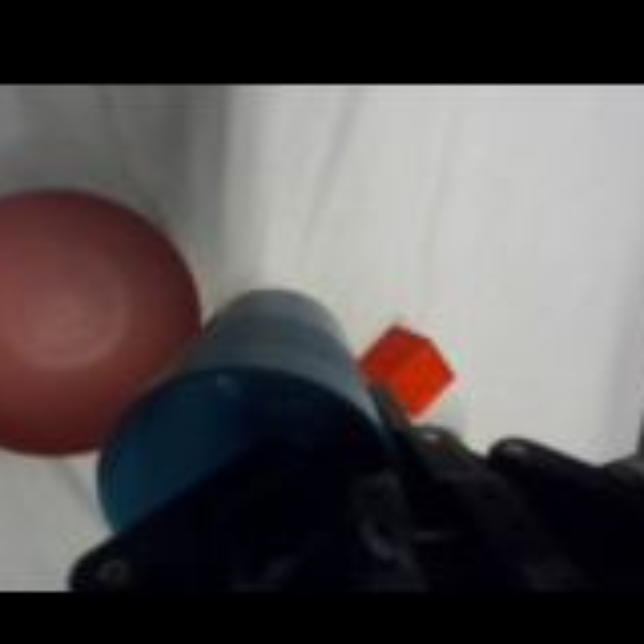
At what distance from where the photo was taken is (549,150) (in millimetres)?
532

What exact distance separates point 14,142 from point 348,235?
0.265m

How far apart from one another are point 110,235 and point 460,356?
379 mm

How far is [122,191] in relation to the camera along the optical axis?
34.8 centimetres

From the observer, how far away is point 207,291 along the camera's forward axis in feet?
1.293

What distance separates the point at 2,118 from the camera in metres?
0.305

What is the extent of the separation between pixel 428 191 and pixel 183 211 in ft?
0.765

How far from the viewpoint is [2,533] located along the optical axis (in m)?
0.357

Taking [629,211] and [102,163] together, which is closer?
[102,163]

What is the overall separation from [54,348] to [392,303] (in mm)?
302

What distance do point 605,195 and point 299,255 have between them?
38.8cm

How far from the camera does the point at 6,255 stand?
315 millimetres

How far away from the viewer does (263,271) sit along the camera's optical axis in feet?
1.356

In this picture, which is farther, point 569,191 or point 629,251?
point 629,251

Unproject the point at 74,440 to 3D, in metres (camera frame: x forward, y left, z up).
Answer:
(0.323, 0.172, -0.083)

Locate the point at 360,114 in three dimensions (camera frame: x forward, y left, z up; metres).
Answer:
(0.422, -0.031, 0.175)

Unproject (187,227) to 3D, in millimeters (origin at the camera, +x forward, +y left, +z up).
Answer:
(375, 105, 74)

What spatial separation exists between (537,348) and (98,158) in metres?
0.509

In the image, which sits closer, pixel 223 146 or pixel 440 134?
pixel 223 146

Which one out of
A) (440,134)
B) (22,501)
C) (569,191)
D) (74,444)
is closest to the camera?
(74,444)

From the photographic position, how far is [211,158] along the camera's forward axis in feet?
1.223

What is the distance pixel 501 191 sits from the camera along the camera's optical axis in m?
0.515

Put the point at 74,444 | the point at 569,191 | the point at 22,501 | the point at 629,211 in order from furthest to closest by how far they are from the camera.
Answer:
the point at 629,211 > the point at 569,191 > the point at 22,501 > the point at 74,444
